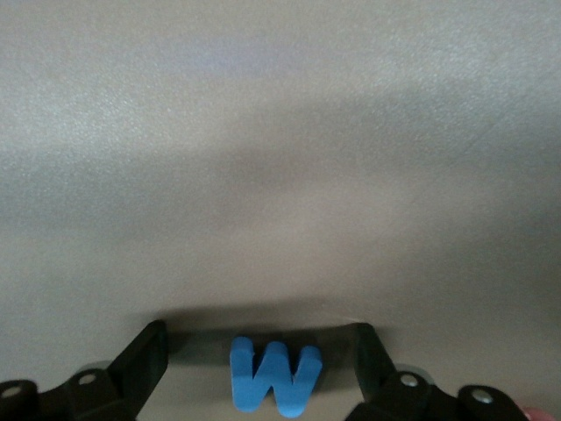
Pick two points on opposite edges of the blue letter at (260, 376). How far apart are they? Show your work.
Actual size ≈ 3.4 cm
Edges: (231, 372), (314, 384)
Size in the image = √((314 - 231)² + (384 - 372)²) = 84 px
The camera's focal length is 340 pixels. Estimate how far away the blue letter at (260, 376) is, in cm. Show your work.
Distance = focal length · actual size / size in the image = 340 · 3.4 / 84 = 13.8 cm
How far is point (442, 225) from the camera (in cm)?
13.3
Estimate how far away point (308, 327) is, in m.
0.14
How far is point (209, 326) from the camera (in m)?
0.14
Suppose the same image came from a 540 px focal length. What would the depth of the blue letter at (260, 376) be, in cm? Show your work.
Distance = focal length · actual size / size in the image = 540 · 3.4 / 84 = 21.9 cm
